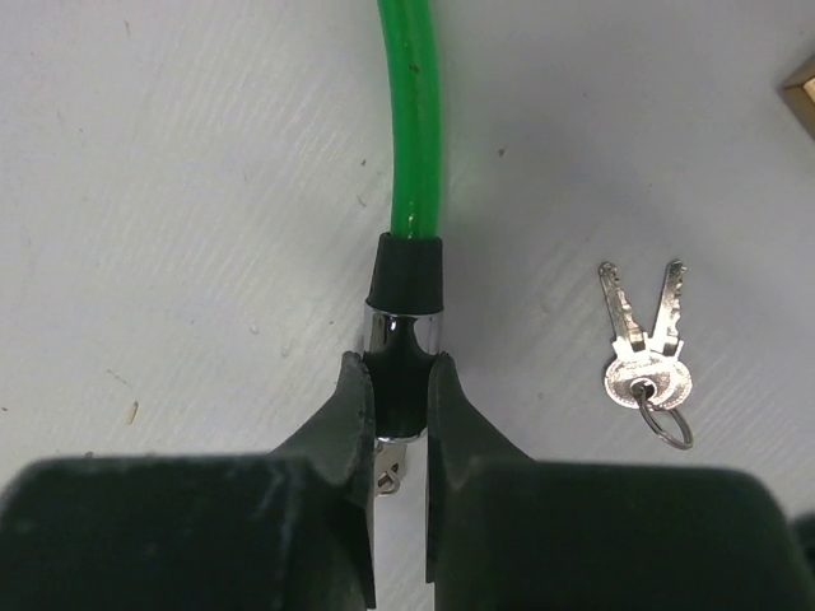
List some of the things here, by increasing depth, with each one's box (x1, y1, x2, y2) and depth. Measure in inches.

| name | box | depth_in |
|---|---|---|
| silver key | [646, 261, 693, 411] | 5.6 |
| silver key | [600, 263, 676, 409] | 5.7 |

